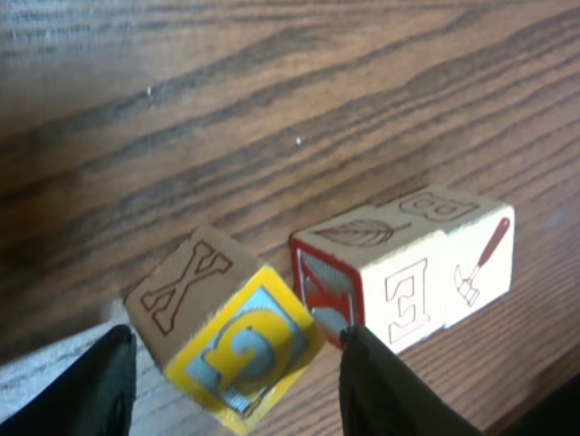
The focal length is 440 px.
With respect to the fingers, the hammer block is located on the right.
From where the picture was taken, the hammer block is about 12.3 cm away.
